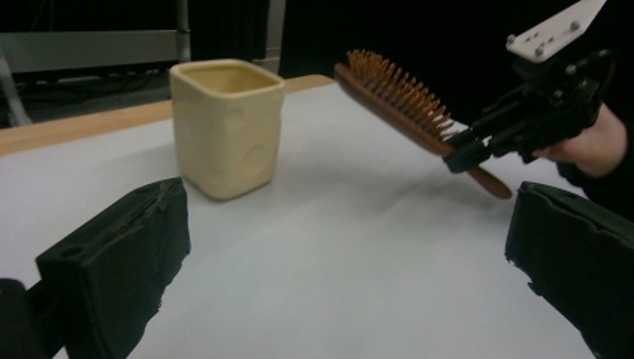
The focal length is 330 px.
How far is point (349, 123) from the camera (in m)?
0.520
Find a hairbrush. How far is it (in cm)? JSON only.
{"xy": [373, 80], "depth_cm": 30.1}
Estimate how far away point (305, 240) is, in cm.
29.4
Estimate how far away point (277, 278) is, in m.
0.253
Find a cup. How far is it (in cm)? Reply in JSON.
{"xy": [241, 153], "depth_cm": 28.9}
